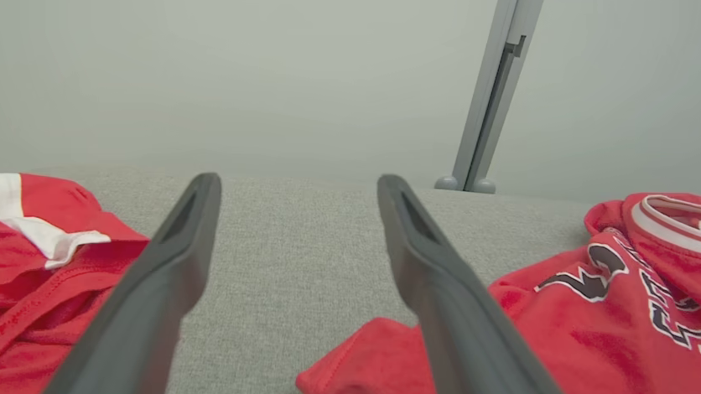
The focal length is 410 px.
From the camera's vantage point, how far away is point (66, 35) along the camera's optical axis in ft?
2.028

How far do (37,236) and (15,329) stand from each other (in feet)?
0.299

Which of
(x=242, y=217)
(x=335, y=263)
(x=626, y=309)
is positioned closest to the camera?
(x=626, y=309)

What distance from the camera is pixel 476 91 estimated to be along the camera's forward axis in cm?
70.3

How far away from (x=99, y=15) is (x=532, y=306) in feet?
2.349

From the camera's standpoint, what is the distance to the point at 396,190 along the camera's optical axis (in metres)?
0.098

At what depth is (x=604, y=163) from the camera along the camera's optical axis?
0.779 meters

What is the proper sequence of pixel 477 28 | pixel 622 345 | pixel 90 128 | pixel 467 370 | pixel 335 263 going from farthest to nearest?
pixel 90 128, pixel 477 28, pixel 335 263, pixel 622 345, pixel 467 370

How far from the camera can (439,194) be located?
46.7 cm

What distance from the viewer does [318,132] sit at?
728mm

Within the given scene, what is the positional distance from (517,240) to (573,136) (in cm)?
45.5

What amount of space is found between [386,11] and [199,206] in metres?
0.623

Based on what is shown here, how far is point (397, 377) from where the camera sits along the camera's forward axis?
0.218 m

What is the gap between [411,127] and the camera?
28.76 inches

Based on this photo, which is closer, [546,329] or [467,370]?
[467,370]

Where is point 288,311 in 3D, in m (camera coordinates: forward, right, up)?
(0.280, -0.042, -0.076)

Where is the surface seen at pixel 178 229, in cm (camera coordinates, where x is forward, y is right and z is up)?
(8.0, -3.5, -0.7)

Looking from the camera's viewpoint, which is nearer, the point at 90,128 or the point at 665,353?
the point at 665,353

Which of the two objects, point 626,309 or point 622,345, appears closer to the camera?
point 622,345

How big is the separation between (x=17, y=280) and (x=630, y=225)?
0.446 metres

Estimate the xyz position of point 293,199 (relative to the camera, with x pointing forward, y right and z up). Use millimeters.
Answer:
(411, -58, -3)

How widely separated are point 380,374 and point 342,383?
2.0 centimetres

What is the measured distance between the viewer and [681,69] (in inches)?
27.17
